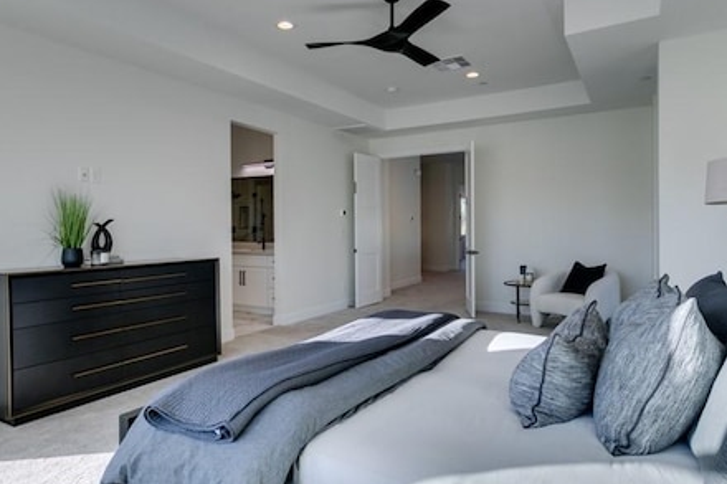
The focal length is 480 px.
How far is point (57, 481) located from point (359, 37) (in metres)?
3.72

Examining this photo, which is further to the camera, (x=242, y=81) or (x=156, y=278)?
(x=242, y=81)

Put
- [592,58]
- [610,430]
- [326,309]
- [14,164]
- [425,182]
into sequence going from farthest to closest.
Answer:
[425,182]
[326,309]
[592,58]
[14,164]
[610,430]

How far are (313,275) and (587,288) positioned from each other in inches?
124

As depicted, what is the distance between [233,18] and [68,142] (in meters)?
1.56

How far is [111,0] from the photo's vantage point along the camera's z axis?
3.11m

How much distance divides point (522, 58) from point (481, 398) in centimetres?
393

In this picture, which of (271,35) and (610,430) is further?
(271,35)

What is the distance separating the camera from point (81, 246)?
3.42m

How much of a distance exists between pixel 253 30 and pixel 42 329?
2711 mm

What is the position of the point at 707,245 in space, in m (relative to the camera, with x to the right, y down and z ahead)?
(2.43, 0.02, 3.53)

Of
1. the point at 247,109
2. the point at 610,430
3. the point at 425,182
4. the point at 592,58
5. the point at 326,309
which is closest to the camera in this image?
the point at 610,430

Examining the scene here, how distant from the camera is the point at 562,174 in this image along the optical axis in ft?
20.2

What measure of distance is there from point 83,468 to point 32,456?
0.34 m

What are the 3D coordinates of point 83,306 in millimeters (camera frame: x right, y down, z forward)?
(-1855, 422, 3131)

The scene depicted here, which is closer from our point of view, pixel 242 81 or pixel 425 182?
pixel 242 81

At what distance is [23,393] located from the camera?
284cm

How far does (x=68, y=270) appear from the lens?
9.95 feet

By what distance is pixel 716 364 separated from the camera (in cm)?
130

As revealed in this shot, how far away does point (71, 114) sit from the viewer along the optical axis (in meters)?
3.50

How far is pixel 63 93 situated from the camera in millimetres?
3440

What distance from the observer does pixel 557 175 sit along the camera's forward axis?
6.19 metres

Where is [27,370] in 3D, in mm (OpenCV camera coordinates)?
(-2027, 772, 2849)
